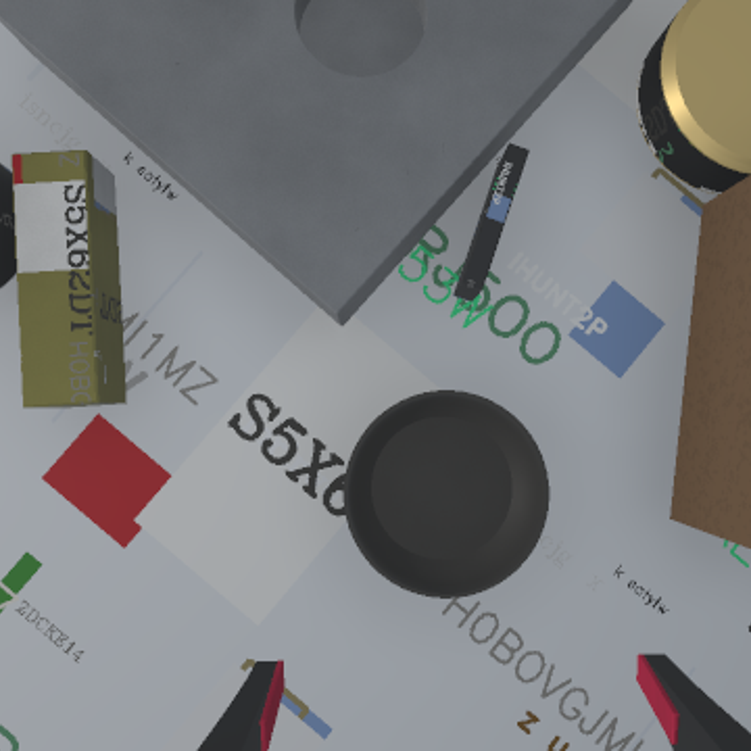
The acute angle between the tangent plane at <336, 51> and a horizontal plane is 0 degrees.
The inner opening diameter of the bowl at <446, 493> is 3 in.
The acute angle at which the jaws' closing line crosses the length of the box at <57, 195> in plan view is 87 degrees.
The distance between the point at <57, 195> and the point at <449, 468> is 7 in.
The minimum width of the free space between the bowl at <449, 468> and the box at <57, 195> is 4 in.
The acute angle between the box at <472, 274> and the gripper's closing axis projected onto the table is 70 degrees.
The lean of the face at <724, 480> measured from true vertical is 0 degrees.
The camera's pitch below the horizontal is 87 degrees.
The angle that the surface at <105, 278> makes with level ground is 90 degrees.
